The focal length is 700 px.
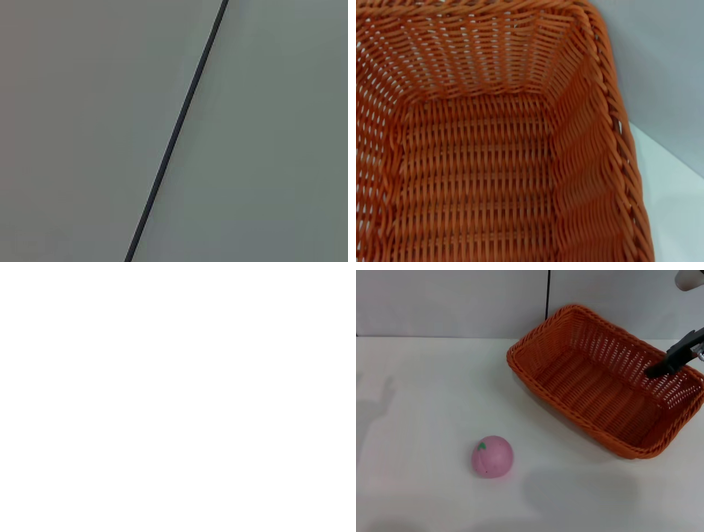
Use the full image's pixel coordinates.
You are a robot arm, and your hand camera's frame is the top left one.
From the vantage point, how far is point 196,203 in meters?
0.391

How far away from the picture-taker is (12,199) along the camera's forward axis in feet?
1.089

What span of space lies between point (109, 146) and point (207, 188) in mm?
61

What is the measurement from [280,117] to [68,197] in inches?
5.42

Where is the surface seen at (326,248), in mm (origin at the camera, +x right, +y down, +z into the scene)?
(82, 63, 373)

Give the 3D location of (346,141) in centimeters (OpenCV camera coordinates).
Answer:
(10.0, 0.6, 40.6)

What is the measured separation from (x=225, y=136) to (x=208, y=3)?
0.095 metres

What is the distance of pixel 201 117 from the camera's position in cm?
42.0

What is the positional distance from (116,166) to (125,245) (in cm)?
4.2

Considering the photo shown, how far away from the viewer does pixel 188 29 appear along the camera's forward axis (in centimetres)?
43.7

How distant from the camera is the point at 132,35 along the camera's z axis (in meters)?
0.404

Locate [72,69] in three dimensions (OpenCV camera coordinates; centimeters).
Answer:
(-5.3, -3.1, 37.0)

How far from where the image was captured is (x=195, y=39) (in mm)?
440

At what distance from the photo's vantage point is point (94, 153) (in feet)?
1.221

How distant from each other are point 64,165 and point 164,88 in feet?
0.285

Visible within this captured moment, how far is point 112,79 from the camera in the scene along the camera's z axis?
0.389m

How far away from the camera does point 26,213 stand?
1.102 feet

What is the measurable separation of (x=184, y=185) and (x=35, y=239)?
9.6 cm
